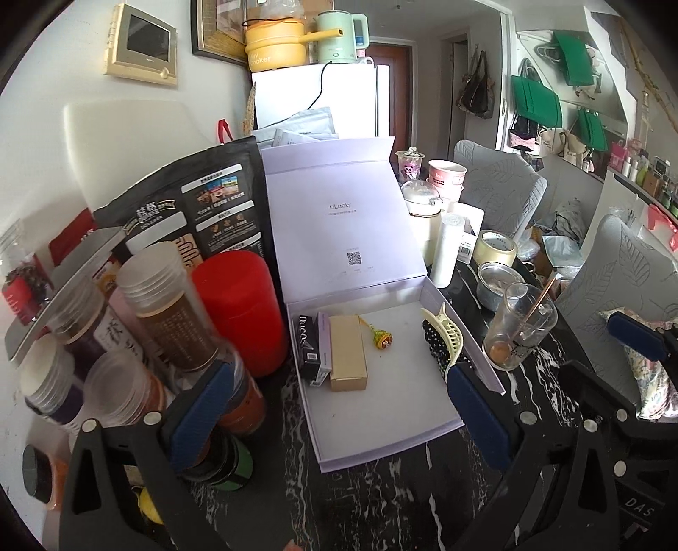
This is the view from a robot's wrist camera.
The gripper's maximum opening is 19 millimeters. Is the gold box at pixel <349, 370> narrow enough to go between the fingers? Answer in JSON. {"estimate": false}
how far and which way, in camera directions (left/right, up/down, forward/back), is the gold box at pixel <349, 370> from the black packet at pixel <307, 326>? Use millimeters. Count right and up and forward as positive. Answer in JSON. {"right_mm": 56, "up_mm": -45, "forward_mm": -54}
